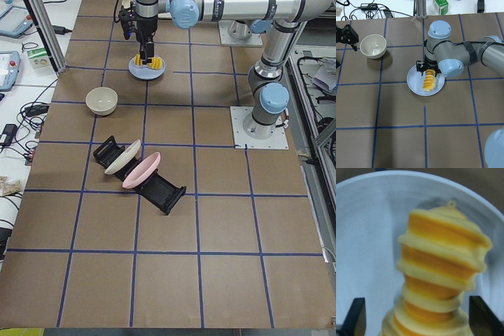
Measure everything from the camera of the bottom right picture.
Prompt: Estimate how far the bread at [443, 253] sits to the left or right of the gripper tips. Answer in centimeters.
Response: right: 1.5 centimeters

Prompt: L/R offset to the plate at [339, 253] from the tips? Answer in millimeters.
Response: left: 63 millimeters

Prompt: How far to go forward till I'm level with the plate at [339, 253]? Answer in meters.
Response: 0.039 meters

